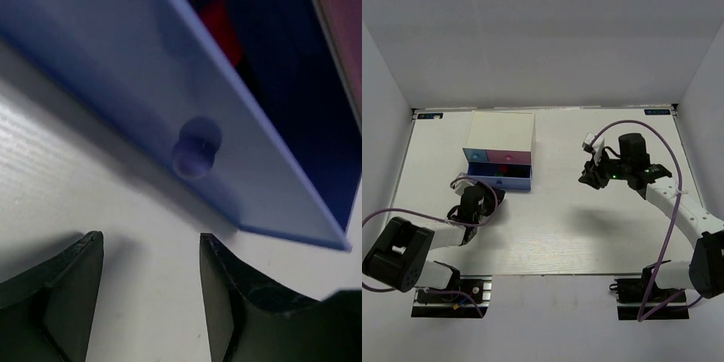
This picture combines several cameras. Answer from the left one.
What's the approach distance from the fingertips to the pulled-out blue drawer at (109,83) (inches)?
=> 1.4 in.
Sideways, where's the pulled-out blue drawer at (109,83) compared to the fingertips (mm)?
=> Maybe 16 mm left.
